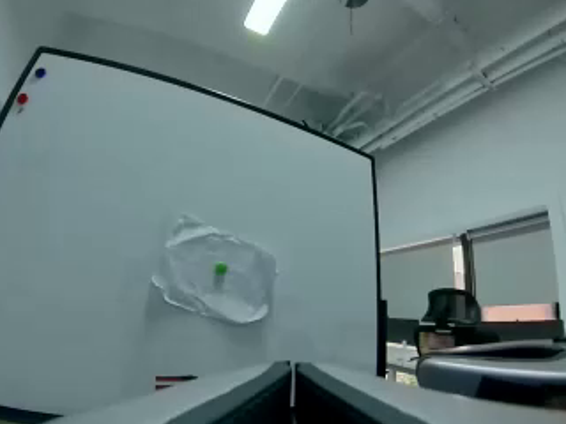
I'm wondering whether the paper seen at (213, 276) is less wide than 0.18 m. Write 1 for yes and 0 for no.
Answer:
0
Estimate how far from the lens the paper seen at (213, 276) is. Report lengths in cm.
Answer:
63.1 cm
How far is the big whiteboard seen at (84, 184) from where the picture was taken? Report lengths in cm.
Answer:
51.7 cm
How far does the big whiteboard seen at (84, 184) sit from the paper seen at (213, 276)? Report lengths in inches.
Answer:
14.7 in
